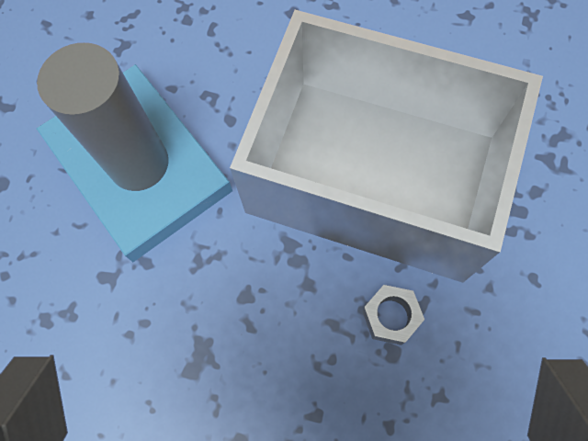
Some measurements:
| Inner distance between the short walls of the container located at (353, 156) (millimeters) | 83 |
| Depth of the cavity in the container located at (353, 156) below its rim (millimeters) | 42 |
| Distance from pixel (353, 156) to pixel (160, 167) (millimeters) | 78 |
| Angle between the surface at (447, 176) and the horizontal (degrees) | 0 |
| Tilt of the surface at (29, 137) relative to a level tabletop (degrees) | 0 |
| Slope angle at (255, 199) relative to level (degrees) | 90 |
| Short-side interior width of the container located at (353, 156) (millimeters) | 58 |
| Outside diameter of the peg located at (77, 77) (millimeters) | 25 |
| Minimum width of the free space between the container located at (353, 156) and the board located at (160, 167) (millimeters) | 8 |
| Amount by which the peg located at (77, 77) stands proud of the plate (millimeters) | 62 |
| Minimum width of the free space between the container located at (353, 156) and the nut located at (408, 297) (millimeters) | 12 |
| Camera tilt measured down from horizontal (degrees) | 72 |
